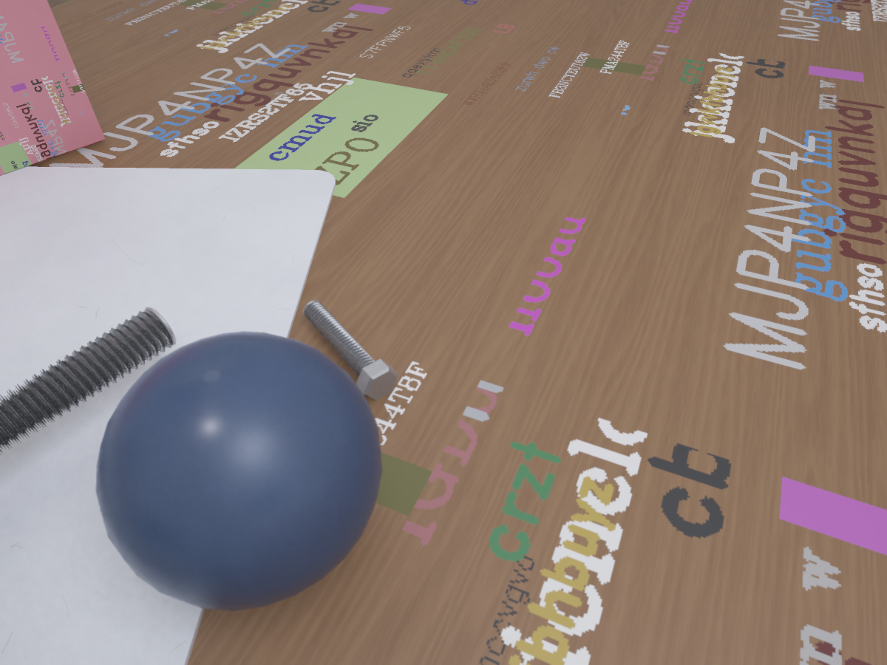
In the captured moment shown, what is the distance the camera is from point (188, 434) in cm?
12.6

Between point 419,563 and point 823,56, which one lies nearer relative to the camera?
point 419,563

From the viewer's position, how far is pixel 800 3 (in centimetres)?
50.6

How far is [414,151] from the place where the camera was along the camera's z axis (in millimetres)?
340

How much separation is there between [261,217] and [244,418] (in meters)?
0.19

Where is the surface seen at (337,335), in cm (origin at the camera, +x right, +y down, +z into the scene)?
(-3.8, 0.1, 22.5)

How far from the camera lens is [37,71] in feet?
1.02

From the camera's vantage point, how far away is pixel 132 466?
12.7cm

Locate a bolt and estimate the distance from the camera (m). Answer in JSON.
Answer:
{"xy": [359, 361], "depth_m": 0.217}

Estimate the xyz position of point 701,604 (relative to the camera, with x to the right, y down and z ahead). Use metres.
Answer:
(0.068, 0.072, 0.165)

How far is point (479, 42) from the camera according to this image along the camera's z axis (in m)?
0.45

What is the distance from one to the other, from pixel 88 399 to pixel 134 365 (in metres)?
0.03

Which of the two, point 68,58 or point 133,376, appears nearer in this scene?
point 133,376

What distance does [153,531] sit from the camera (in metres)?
0.12

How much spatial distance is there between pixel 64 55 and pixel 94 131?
4.0cm

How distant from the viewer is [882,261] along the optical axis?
26.7 centimetres

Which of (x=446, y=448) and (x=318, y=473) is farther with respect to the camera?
(x=446, y=448)
